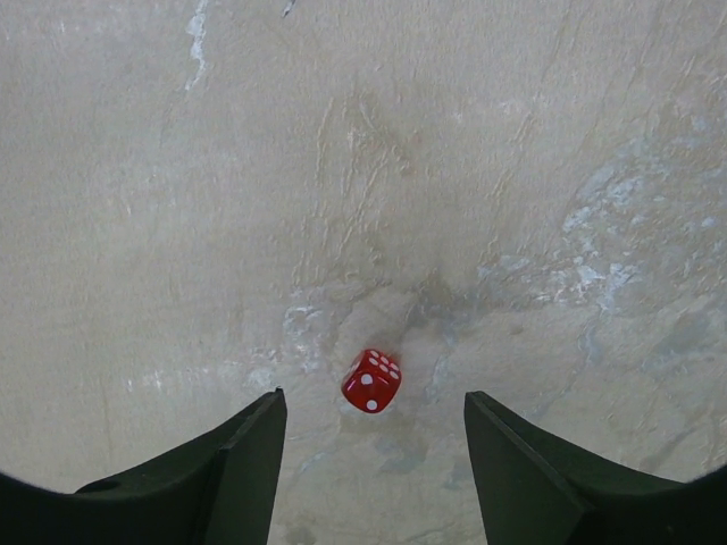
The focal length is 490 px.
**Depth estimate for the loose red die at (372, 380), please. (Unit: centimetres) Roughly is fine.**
18 centimeters

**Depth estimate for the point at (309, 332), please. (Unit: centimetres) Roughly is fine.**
20 centimeters

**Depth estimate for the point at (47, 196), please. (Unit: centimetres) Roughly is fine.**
19 centimeters

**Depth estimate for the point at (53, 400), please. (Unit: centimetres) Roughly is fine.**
21 centimeters

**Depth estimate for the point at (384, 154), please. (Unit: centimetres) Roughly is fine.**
18 centimeters

